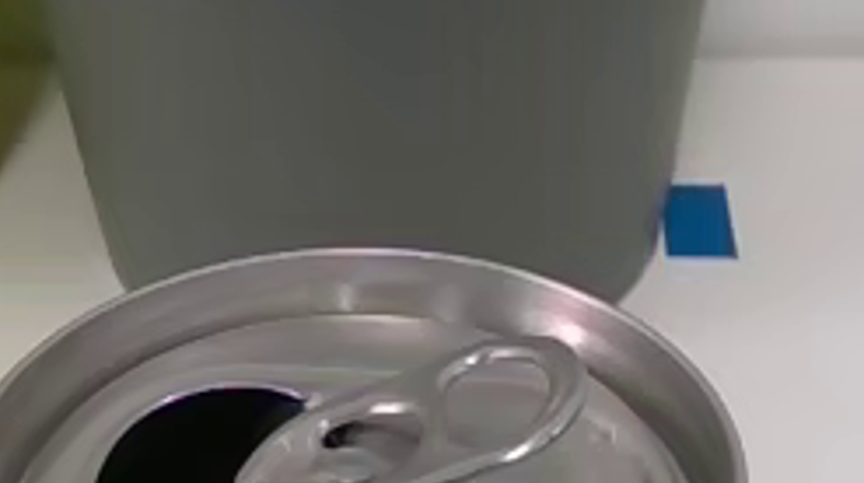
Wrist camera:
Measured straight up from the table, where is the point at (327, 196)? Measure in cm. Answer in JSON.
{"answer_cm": 5.3}
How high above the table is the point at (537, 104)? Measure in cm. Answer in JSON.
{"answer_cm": 7.0}
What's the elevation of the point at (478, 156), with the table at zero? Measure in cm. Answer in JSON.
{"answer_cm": 6.0}
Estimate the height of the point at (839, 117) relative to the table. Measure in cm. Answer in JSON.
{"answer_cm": 0.0}
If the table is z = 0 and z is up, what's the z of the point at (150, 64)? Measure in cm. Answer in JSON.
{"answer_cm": 8.2}
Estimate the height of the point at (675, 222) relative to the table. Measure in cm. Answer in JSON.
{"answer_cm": 0.0}
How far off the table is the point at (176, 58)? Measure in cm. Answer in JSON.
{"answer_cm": 8.5}
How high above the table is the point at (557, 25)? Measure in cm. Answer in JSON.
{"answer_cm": 8.9}
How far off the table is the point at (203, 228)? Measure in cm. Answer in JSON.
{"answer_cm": 3.9}
